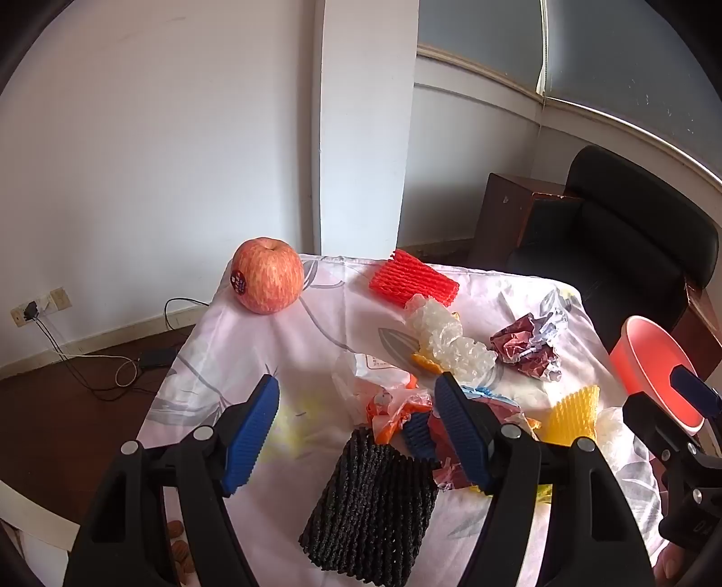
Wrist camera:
- line length point (461, 144) to point (358, 470) (meters): 1.30
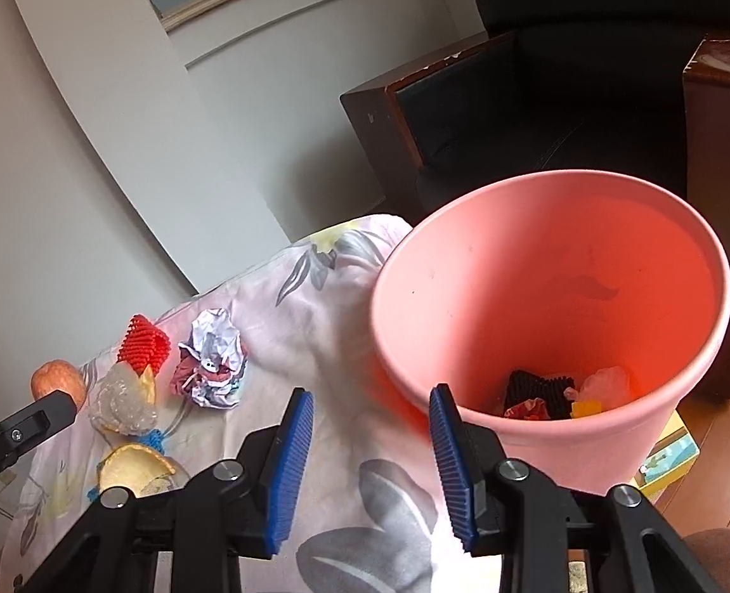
- line length point (694, 186) to point (178, 498) (meters): 0.54
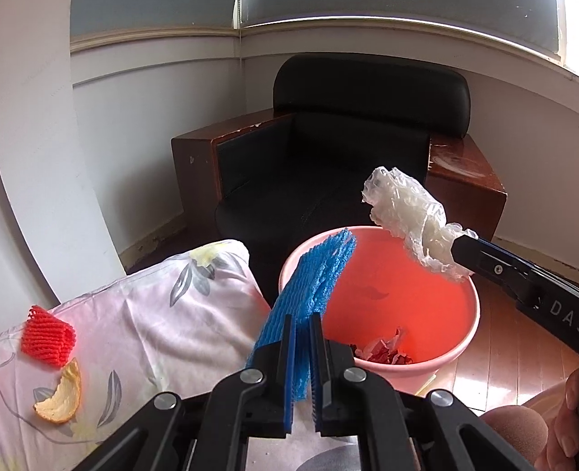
- line length point (134, 116) to point (399, 268) (meters): 1.13
